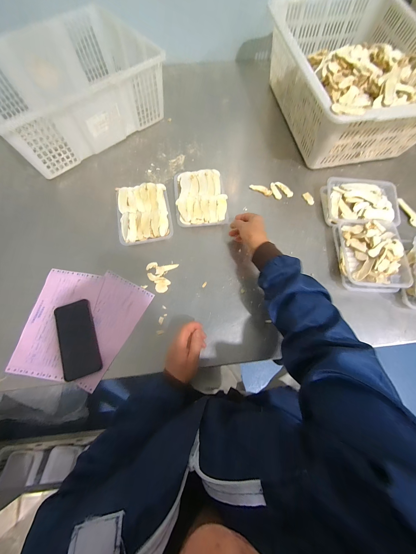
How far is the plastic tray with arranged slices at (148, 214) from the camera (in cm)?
56.4
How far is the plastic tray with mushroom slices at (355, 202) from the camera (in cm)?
57.5
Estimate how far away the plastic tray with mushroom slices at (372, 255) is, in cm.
52.2
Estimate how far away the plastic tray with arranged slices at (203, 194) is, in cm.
59.0
